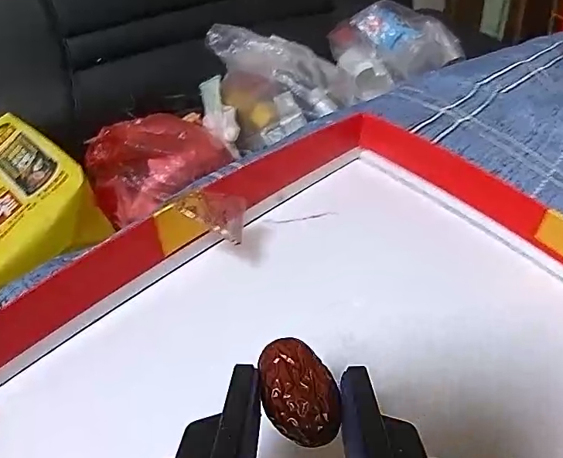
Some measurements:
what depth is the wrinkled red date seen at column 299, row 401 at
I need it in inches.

~4.4 inches

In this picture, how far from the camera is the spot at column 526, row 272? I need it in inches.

~8.1 inches

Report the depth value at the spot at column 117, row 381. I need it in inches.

~6.2 inches

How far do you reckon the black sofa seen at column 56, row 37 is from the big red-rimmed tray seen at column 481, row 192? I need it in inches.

~35.0 inches

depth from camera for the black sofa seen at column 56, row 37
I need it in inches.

~32.3 inches

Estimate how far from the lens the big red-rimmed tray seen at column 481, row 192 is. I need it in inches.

~8.8 inches

